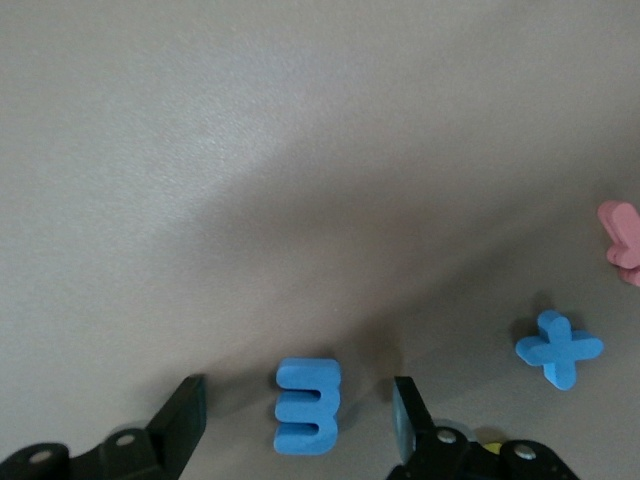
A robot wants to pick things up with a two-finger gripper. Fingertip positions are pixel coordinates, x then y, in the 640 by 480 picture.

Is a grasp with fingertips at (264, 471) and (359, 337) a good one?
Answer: Yes

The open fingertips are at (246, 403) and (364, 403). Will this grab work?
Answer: Yes

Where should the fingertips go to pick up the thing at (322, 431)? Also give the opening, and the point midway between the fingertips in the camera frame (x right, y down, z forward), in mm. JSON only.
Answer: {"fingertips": [[249, 402], [364, 403]], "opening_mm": 45, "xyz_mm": [-6, 62, 151]}

